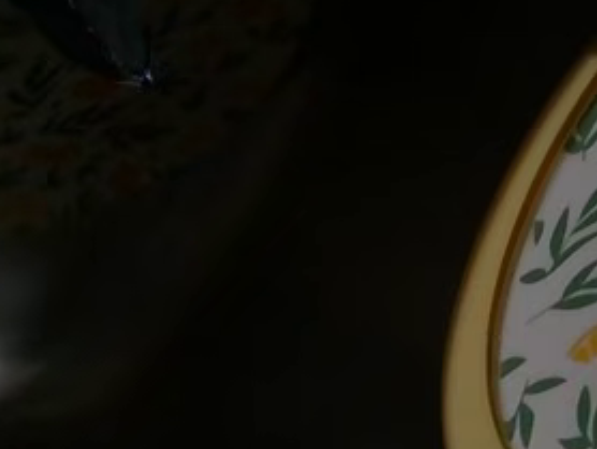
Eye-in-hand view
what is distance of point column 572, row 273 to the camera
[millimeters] 135
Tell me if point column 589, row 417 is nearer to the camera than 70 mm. No
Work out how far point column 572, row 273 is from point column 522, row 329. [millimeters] 12
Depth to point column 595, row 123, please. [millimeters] 118
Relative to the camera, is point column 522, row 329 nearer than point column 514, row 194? No
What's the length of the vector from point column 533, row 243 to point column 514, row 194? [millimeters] 12
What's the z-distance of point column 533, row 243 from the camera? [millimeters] 126
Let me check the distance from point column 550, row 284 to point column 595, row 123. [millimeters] 28
